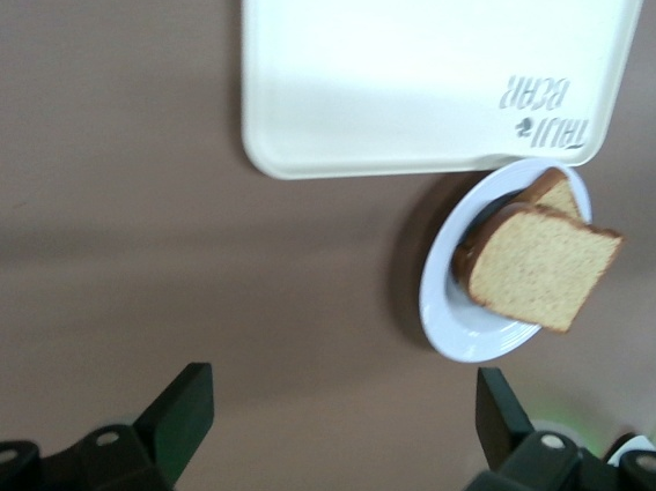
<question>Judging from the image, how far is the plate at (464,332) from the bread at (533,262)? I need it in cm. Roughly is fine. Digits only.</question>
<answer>11</answer>
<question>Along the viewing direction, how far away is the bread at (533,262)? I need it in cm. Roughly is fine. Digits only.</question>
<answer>40</answer>
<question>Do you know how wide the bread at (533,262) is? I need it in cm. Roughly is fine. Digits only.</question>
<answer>14</answer>
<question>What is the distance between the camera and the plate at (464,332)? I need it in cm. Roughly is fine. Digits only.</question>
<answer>45</answer>
